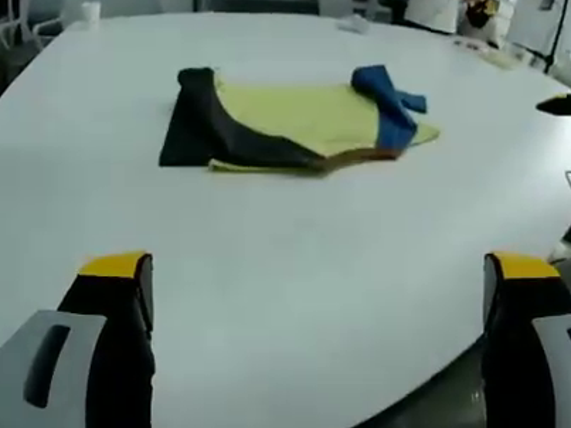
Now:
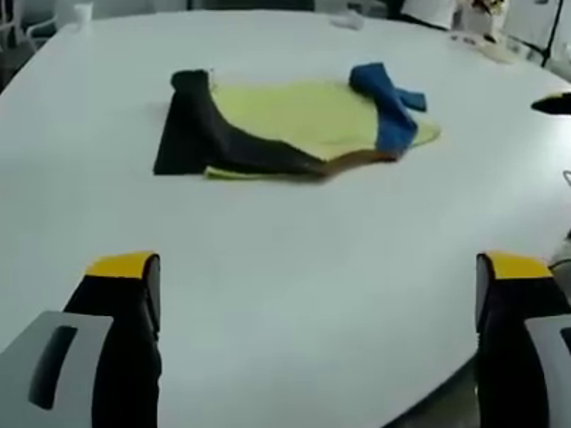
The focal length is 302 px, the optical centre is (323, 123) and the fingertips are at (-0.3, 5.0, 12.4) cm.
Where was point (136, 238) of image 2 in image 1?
[139, 228]
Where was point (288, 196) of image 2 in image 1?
[290, 190]
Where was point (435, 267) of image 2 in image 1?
[435, 262]
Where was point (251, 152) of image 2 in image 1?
[254, 147]
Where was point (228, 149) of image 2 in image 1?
[232, 143]
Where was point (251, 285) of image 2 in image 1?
[250, 275]
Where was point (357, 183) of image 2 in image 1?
[358, 179]
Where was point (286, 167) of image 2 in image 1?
[288, 162]
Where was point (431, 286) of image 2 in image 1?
[430, 281]
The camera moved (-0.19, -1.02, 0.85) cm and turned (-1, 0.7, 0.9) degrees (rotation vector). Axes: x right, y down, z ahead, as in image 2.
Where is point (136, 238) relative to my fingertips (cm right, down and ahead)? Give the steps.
In image 1: (139, 228)
Lens distortion: too large to triangulate
Depth by eye: about 22.0 cm
Right of the camera: about -16.9 cm
Down from the camera: about 10.4 cm
Offset = (right, down, depth) - fingertips = (-16.9, 10.4, 22.0) - (-0.3, 5.0, 12.4) = (-16.6, 5.4, 9.6) cm
Between the fingers? no
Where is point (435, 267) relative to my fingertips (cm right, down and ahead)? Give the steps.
In image 1: (435, 262)
Lens distortion: too large to triangulate
Depth by eye: about 25.7 cm
Right of the camera: about 11.0 cm
Down from the camera: about 14.0 cm
Offset = (right, down, depth) - fingertips = (11.0, 14.0, 25.7) - (-0.3, 5.0, 12.4) = (11.3, 9.0, 13.3) cm
Between the fingers? no
